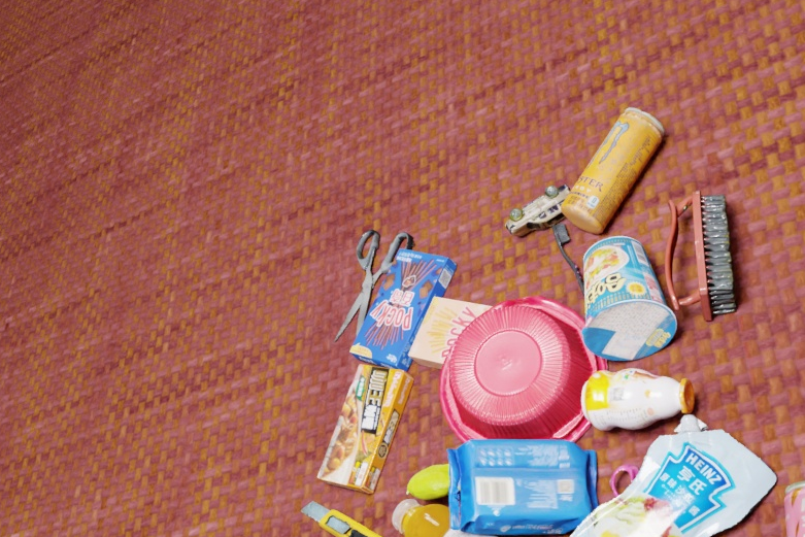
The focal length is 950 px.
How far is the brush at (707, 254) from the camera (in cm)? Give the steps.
Edge pixels: (696, 191), (707, 321)
Real size parallel to the image plane ≈ 13.8 cm
Size in the image = √((707 − 696)² + (321 − 191)²) = 130 px
Depth = focal length × real size / size in the image = 950 × 13.8 / 130 = 100.8 cm
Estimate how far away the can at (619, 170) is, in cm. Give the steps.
Edge pixels: (649, 114), (576, 227)
Real size parallel to the image plane ≈ 15.8 cm
Size in the image = √((649 − 576)² + (227 − 114)²) = 135 px
Depth = focal length × real size / size in the image = 950 × 15.8 / 135 = 111.2 cm
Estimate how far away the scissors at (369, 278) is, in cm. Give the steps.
Edge pixels: (404, 232), (335, 340)
Real size parallel to the image plane ≈ 17.4 cm
Size in the image = √((404 − 335)² + (340 − 232)²) = 128 px
Depth = focal length × real size / size in the image = 950 × 17.4 / 128 = 129.1 cm
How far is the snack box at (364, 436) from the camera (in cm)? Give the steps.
Edge pixels: (389, 368), (344, 487)
Real size parallel to the image plane ≈ 15.5 cm
Size in the image = √((389 − 344)² + (487 − 368)²) = 127 px
Depth = focal length × real size / size in the image = 950 × 15.5 / 127 = 115.9 cm
